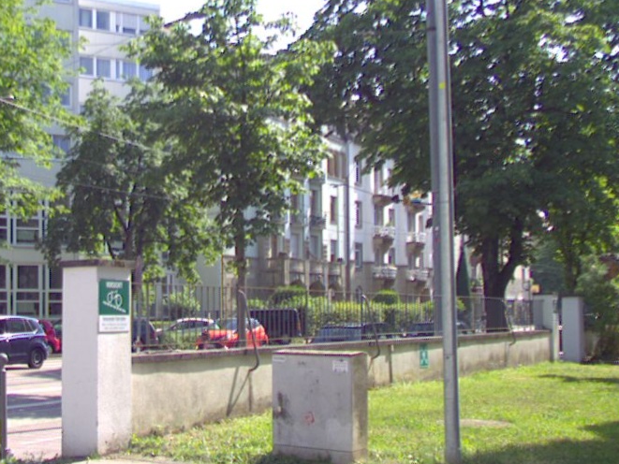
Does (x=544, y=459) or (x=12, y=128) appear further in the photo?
(x=12, y=128)

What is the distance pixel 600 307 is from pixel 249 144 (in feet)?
42.4

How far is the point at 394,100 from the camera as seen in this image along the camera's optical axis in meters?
32.5

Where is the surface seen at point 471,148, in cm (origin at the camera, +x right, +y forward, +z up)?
(489, 3148, 252)

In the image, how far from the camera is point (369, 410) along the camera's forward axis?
27.4 ft

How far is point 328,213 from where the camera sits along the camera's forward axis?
77126 mm

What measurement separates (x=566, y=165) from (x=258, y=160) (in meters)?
12.5

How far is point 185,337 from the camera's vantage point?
1032 cm

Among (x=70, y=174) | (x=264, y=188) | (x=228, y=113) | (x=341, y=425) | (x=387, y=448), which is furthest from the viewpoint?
(x=70, y=174)

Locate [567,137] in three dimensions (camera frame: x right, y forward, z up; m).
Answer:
(8.84, 36.34, 3.22)

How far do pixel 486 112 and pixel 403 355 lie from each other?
60.2 ft

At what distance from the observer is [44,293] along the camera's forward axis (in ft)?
154

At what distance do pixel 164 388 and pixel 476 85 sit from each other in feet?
73.1

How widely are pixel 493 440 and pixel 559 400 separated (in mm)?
4830

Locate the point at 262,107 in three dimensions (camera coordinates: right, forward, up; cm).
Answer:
(-106, 2023, 258)

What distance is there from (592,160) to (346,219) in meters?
47.5

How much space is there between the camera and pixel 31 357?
84.6ft

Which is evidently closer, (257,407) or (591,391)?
(257,407)

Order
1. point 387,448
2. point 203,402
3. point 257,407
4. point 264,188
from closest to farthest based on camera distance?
point 387,448, point 203,402, point 257,407, point 264,188

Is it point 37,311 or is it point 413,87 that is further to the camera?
point 37,311

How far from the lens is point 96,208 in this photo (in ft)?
131

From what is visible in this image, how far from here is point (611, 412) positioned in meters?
12.6

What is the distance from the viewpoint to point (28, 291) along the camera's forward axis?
166 ft
